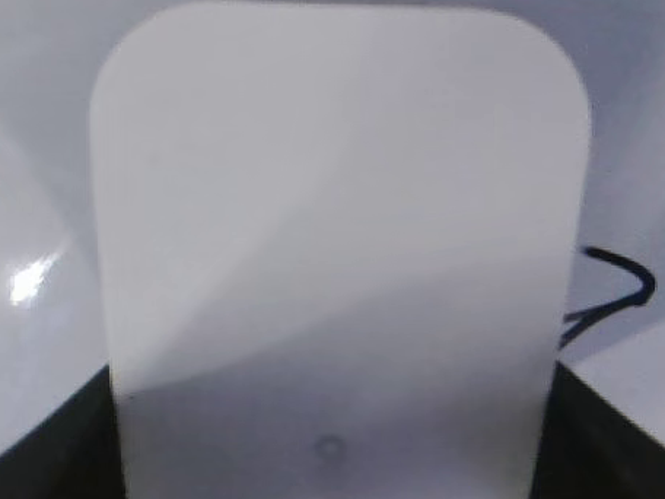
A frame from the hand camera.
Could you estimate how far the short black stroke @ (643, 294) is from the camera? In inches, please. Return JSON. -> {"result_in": 5.3}
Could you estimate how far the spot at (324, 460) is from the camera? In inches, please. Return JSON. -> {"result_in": 4.2}
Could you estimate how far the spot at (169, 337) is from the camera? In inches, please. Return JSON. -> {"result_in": 3.9}
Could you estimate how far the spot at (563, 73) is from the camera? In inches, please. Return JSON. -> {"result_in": 3.5}
